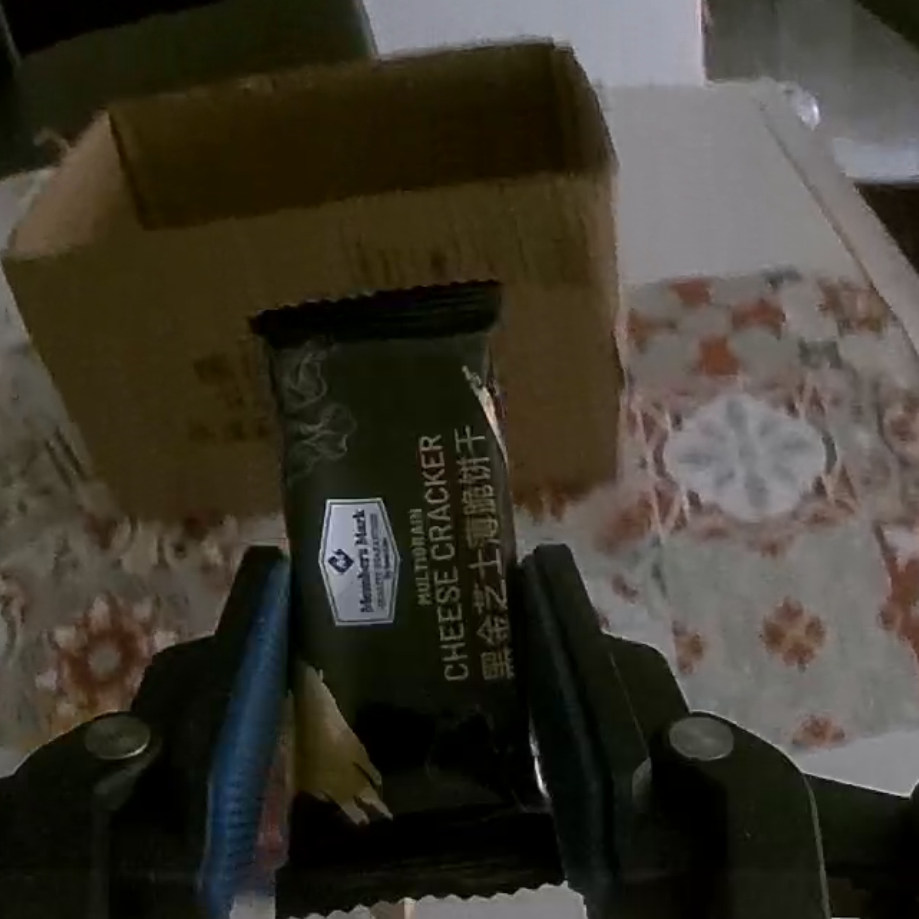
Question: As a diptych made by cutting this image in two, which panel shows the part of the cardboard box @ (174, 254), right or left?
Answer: Left.

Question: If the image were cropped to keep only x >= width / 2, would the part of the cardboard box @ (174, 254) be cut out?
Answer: Yes.

